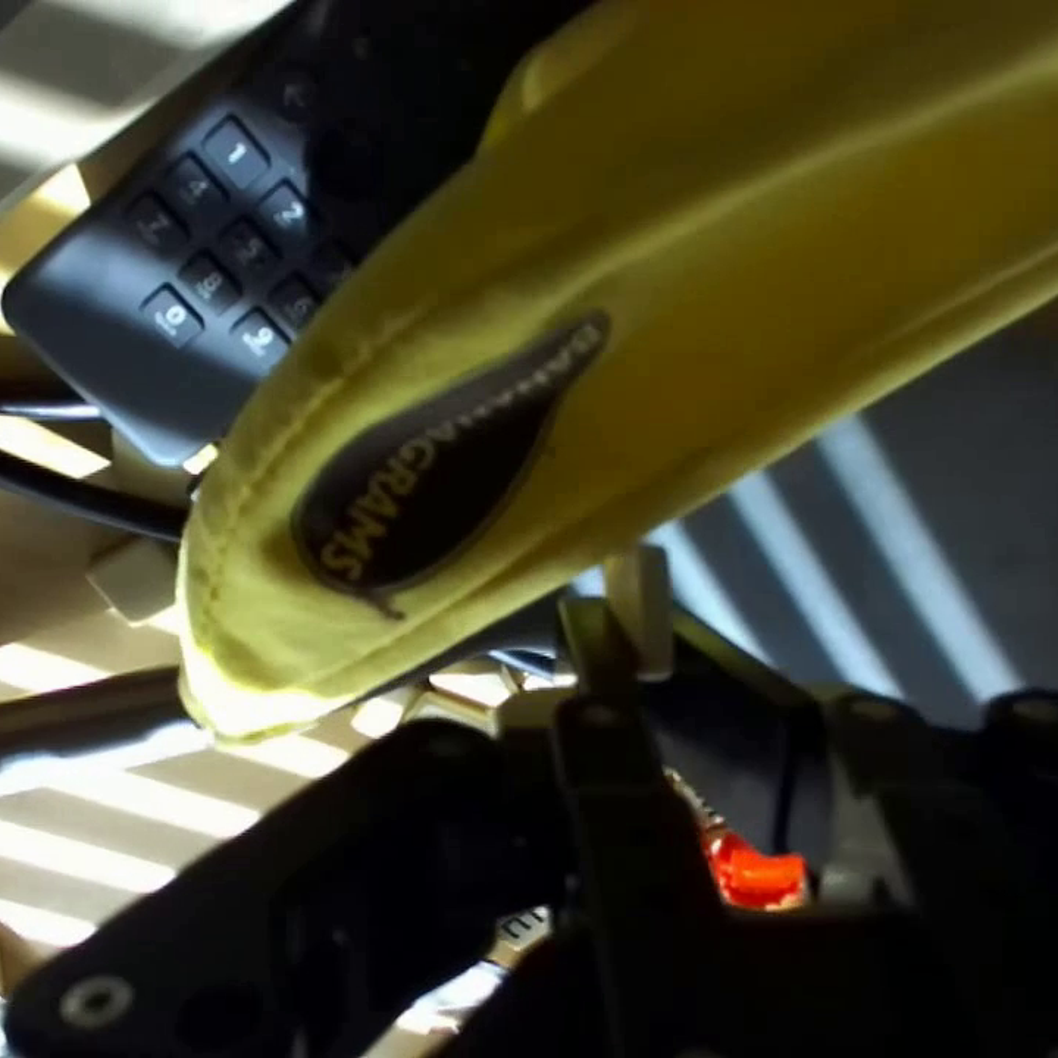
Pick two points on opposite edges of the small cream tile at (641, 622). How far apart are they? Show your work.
True size ≈ 2.0 cm
Edges: (631, 546), (650, 680)
Size in the image = √((650 - 631)² + (680 - 546)²) = 135 px
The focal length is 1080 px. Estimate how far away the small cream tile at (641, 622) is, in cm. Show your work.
Distance = focal length × true size / size in the image = 1080 × 2.0 / 135 = 16.0 cm
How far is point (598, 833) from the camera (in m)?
0.098
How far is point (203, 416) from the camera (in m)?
0.206
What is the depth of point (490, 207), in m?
0.139
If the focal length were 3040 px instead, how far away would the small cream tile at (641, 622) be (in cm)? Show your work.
Distance = focal length × true size / size in the image = 3040 × 2.0 / 135 = 45.0 cm
